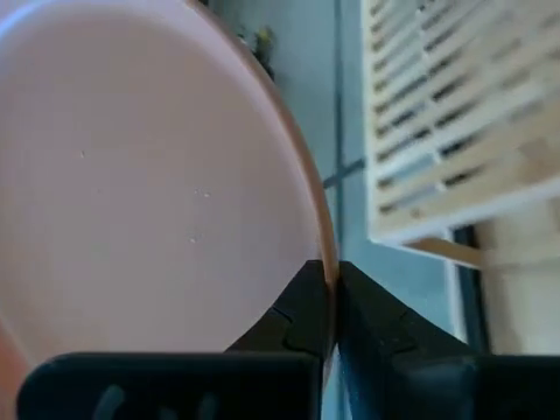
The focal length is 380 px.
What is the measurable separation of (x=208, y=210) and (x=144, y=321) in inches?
2.23

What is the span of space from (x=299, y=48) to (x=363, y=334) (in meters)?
3.521

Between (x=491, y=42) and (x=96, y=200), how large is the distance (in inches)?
10.94

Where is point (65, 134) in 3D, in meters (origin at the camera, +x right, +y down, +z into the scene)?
(-0.082, -0.029, 0.148)

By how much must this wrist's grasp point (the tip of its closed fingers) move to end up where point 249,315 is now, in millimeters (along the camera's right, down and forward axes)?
(-26, 16, 19)

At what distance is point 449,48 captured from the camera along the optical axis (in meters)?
0.299

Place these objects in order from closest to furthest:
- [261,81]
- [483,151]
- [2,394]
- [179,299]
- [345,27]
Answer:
[261,81], [179,299], [2,394], [483,151], [345,27]

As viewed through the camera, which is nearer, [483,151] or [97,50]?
[97,50]

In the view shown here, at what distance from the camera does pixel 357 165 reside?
2099 mm

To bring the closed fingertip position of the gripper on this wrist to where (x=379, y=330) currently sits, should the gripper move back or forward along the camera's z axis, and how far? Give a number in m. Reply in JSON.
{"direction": "back", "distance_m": 0.043}

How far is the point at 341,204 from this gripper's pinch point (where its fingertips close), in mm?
2065

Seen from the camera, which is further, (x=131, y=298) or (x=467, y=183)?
(x=467, y=183)

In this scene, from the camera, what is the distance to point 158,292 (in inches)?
5.73

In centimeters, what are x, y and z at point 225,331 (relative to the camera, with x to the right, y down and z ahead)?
(-1.9, 4.3, 13.3)

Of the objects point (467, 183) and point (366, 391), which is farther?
point (467, 183)

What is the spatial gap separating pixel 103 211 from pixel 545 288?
1.258 ft

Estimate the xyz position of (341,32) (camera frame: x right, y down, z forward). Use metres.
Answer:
(0.436, -1.263, 2.663)

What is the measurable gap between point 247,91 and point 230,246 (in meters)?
0.050

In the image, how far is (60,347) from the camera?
0.548ft

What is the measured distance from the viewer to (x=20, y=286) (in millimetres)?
171

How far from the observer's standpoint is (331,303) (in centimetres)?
9.0

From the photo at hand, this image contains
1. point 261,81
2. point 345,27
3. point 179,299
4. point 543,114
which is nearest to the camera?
point 261,81

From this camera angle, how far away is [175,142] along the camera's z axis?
127mm

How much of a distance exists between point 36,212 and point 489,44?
0.984 ft

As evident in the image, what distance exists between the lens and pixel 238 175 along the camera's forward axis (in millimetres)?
119

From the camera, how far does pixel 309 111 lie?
110.32 inches

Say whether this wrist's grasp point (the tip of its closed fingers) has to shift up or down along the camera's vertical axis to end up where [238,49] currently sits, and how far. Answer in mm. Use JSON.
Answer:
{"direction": "up", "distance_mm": 60}
